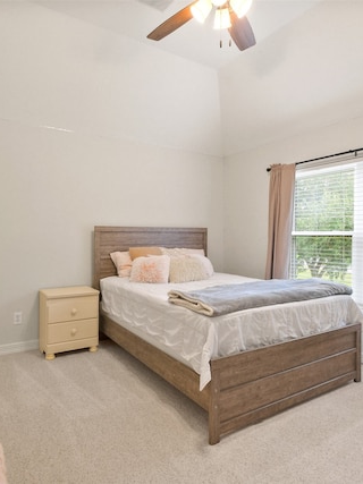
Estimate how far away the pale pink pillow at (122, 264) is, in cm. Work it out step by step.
Endpoints: (120, 251), (120, 277)
Real size ≈ 30.1 cm
Apparent size = 277 − 251 = 26 px
Focal length ≈ 310 px
Depth = focal length × real size ÷ apparent size = 310 × 30.1 ÷ 26 = 358.9 cm
